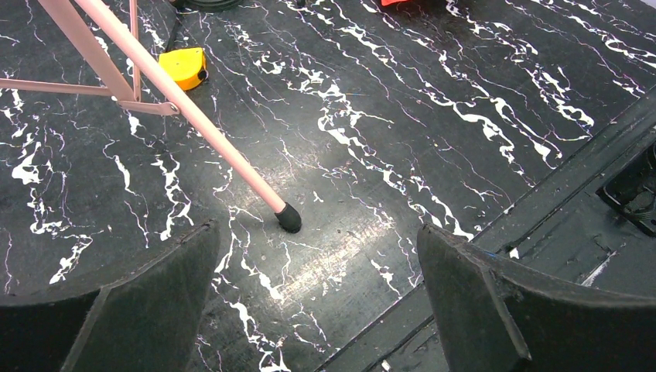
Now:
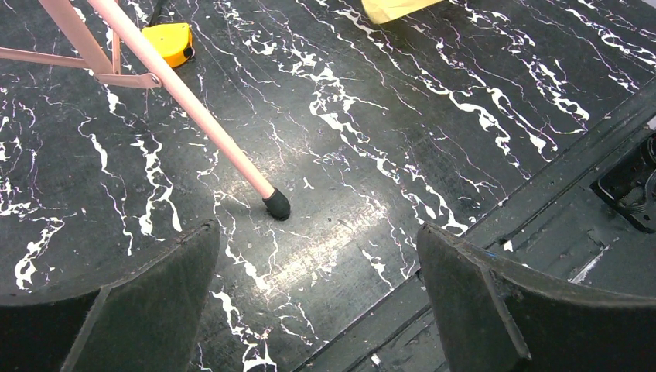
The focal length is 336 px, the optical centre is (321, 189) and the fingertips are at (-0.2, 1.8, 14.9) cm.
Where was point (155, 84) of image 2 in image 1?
[174, 111]
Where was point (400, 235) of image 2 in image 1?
[407, 245]
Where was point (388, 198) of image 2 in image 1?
[395, 209]
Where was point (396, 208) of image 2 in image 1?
[403, 219]
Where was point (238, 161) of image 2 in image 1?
[250, 177]
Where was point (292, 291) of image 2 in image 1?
[305, 300]
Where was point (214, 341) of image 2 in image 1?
[232, 349]
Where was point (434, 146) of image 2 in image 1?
[439, 157]
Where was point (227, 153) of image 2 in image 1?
[239, 169]
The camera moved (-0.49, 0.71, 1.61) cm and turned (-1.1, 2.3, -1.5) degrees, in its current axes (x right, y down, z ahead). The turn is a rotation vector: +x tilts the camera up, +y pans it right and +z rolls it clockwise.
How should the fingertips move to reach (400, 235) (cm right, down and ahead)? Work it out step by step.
Same point in image 1: (407, 245)
Lens distortion: small
With the camera's turn undone = (407, 245) rotated by (1.1, -2.3, 1.5) degrees = (391, 240)
Disparity in x = 391 - 400 = -9 px, too small to triangulate
Estimated depth ≈ 32.5 cm
Right of the camera = (x - centre x) · depth / focal length = (400 - 321) · 32.5 / 336 = 7.6 cm
Down from the camera = (y - centre y) · depth / focal length = (235 - 189) · 32.5 / 336 = 4.4 cm
Offset = (right, down, depth) - fingertips = (7.6, 4.4, 32.5) - (-0.2, 1.8, 14.9) = (7.8, 2.6, 17.6) cm
If I closed now, would that point be between the fingertips? no
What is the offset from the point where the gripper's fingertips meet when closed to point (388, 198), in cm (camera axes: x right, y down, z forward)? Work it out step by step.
Same point in image 1: (395, 209)
Lens distortion: small
With the camera's turn undone = (395, 209) rotated by (1.1, -2.3, 1.5) degrees = (380, 204)
Disparity in x = 380 - 388 = -8 px, too small to triangulate
Estimated depth ≈ 34.1 cm
Right of the camera = (x - centre x) · depth / focal length = (388 - 321) · 34.1 / 336 = 6.8 cm
Down from the camera = (y - centre y) · depth / focal length = (198 - 189) · 34.1 / 336 = 0.9 cm
Offset = (right, down, depth) - fingertips = (6.8, 0.9, 34.1) - (-0.2, 1.8, 14.9) = (7.0, -0.9, 19.2) cm
If I closed now, would that point be between the fingertips? no
